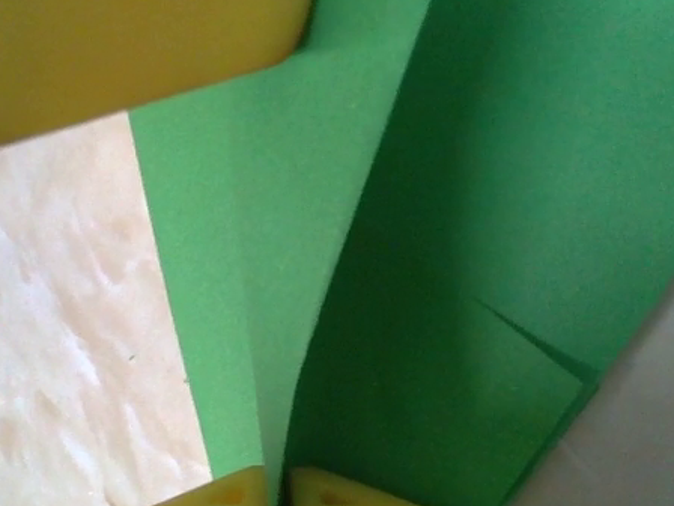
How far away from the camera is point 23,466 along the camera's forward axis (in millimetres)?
153

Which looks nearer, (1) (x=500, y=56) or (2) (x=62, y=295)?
(1) (x=500, y=56)

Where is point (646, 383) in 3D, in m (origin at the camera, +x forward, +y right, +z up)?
(0.066, 0.033, -0.014)

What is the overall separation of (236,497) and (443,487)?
2.8 cm

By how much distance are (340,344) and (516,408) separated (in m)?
0.025

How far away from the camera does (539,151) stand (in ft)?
0.217

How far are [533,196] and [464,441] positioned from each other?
0.105 feet

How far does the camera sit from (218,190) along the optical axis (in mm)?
96

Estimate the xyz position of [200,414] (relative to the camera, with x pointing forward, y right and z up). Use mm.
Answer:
(106, -25, -30)

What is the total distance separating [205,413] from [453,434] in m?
0.048

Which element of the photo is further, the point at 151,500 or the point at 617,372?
the point at 151,500

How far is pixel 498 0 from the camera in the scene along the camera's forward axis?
6.5cm

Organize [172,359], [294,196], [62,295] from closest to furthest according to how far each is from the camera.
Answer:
[294,196] → [172,359] → [62,295]

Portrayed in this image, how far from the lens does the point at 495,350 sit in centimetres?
7.2

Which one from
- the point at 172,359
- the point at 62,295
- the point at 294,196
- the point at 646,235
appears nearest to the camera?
the point at 646,235

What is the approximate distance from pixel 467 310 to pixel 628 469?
0.080 ft

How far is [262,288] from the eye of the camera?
9.1cm

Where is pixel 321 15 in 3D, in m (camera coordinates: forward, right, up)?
(0.067, -0.002, 0.027)

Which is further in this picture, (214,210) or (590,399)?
(214,210)

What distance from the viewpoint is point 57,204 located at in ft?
0.420

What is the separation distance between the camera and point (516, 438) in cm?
7.3

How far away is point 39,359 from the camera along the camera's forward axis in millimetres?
140
